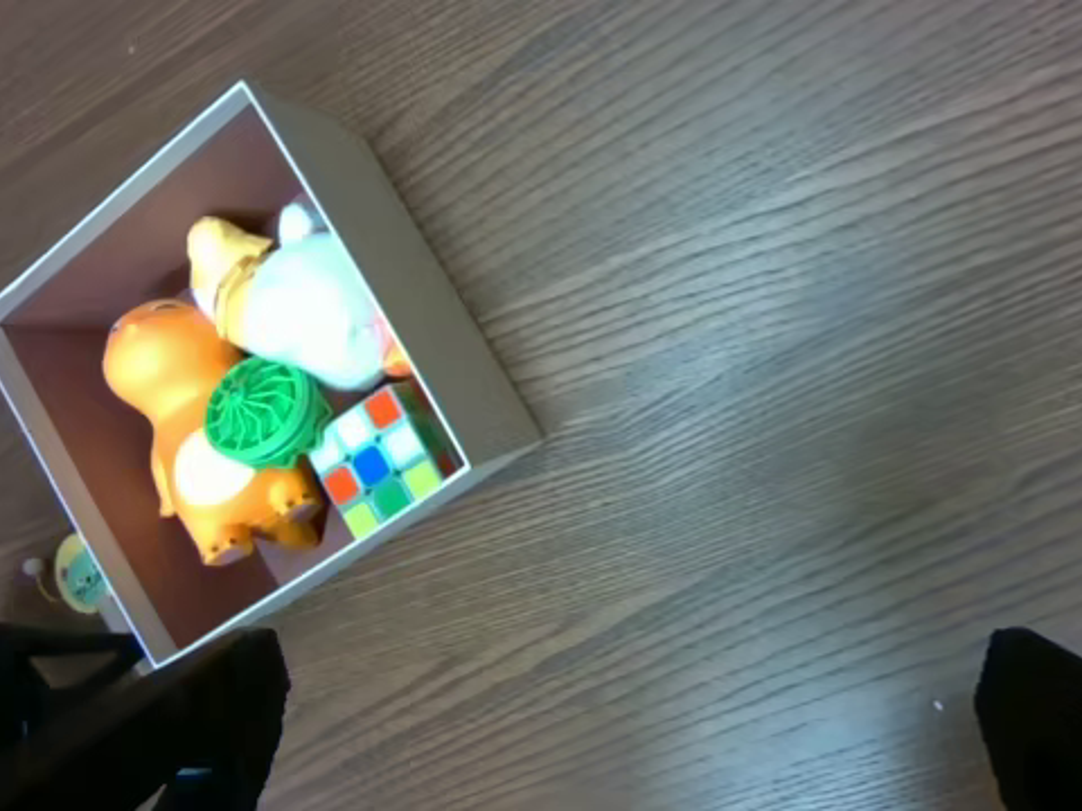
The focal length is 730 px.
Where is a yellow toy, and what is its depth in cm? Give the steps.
Pixel: (237, 505)
Edge pixels: (130, 311), (260, 538)
Size in pixels = √((260 - 130)² + (538 - 311)²) = 262 px
Actual size ≈ 13.0 cm
Depth = focal length · actual size / size in pixels = 730 · 13.0 / 262 = 36.2 cm
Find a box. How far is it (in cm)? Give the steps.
Pixel: (258, 154)
Edge pixels: (48, 472), (425, 246)
Size in pixels = √((425 - 48)² + (472 - 246)²) = 440 px
Actual size ≈ 21.0 cm
Depth = focal length · actual size / size in pixels = 730 · 21.0 / 440 = 34.8 cm
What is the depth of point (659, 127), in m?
0.36
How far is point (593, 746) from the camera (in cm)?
39.0
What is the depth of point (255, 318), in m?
0.33
